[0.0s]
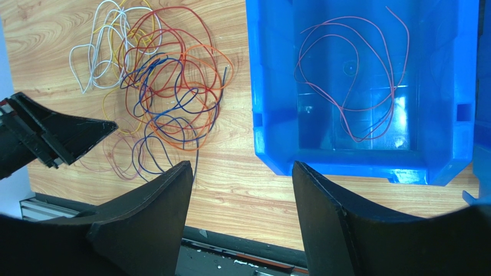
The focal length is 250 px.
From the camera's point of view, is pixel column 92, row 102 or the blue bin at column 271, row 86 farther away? Out of the blue bin at column 271, row 86 and pixel column 92, row 102, the one further from the camera is pixel column 92, row 102.
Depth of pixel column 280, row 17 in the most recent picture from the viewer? The depth of pixel column 280, row 17 in the most recent picture is 245 mm.
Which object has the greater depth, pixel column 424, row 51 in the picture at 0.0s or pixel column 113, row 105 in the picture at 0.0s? Given pixel column 424, row 51 in the picture at 0.0s and pixel column 113, row 105 in the picture at 0.0s, the farther one from the lens is pixel column 113, row 105 in the picture at 0.0s.
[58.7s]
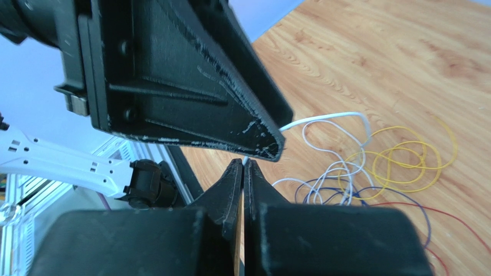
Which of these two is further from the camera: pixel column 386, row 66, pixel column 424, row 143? Of pixel column 386, row 66 and pixel column 424, row 143, the one with the larger depth is pixel column 386, row 66.
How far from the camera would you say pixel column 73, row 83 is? The distance from the camera to pixel column 73, row 83 comes out to 109 mm.
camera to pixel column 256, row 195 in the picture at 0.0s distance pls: The distance between the lens and pixel column 256, row 195 in the picture at 0.0s is 356 mm.
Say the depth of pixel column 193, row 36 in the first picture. In camera coordinates, pixel column 193, row 36 in the first picture has a depth of 364 mm.
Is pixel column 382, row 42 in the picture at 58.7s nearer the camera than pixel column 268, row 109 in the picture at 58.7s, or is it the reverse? Comparing pixel column 382, row 42 in the picture at 58.7s with pixel column 268, row 109 in the picture at 58.7s, the nearer to the camera is pixel column 268, row 109 in the picture at 58.7s.
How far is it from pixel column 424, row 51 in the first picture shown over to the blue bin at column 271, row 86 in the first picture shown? The real-world distance between pixel column 424, row 51 in the first picture shown and the blue bin at column 271, row 86 in the first picture shown is approximately 150 mm.
